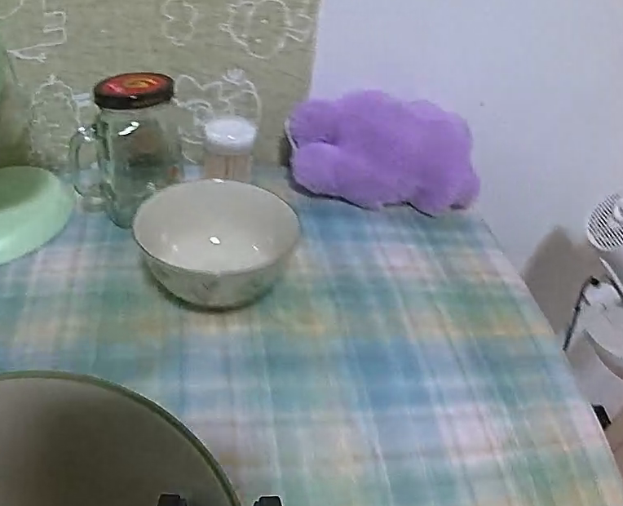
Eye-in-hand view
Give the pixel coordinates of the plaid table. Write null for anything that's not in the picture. (382, 397)
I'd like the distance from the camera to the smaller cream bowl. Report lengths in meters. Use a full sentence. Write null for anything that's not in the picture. The range from the camera to the smaller cream bowl is 0.422 m.
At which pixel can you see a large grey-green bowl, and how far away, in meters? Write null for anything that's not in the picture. (24, 469), 0.123 m
